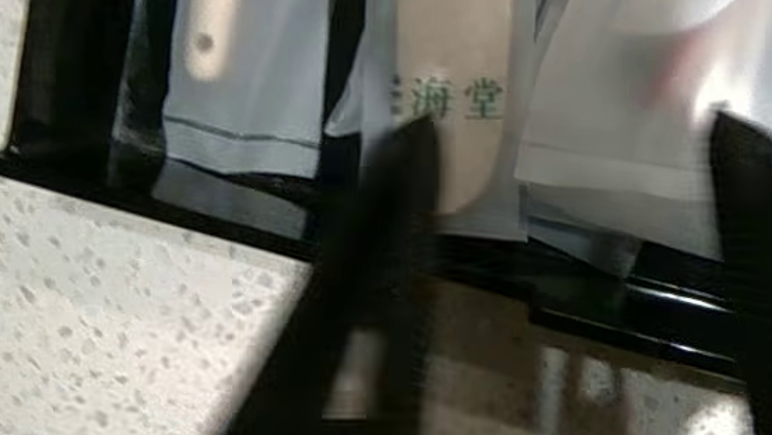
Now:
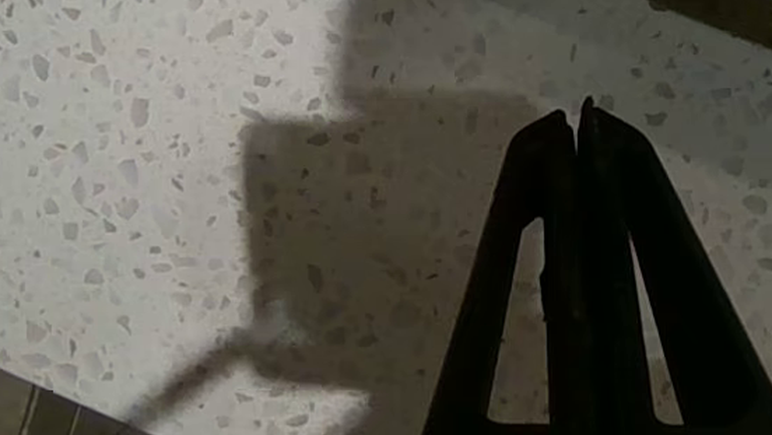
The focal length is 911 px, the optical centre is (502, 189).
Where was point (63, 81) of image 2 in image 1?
[117, 427]
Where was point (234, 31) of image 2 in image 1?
[232, 382]
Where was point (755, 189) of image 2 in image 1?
out of view
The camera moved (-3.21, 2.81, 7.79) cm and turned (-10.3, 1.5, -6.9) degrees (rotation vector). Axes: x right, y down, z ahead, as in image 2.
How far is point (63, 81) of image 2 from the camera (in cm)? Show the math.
Match in image 1: (117, 427)
Lens distortion: small
With the camera's turn undone = (117, 427) rotated by (10.3, -1.5, 6.9) degrees = (83, 212)
Shift in y = 212 − 81 = 131 px
Pixels from centre = 212 − 189 = 23 px
Depth = (focal length × move down − pixels from centre × move ahead) ÷ shift = (911 × 2.81 − 23 × 7.79) ÷ 131 = (2559.91 − 179.17) ÷ 131 = 2380.74 ÷ 131 = 18.2 cm
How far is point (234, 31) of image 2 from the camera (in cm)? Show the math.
Match in image 1: (232, 382)
Lens distortion: small
With the camera's turn undone = (232, 382) rotated by (10.3, -1.5, 6.9) degrees = (200, 182)
Shift in y = 182 − 31 = 151 px
Pixels from centre = 182 − 189 = -7 px
Depth = (focal length × move down − pixels from centre × move ahead) ÷ shift = (911 × 2.81 − (-7) × 7.79) ÷ 151 = (2559.91 − (-54.53)) ÷ 151 = 2614.44 ÷ 151 = 17.3 cm
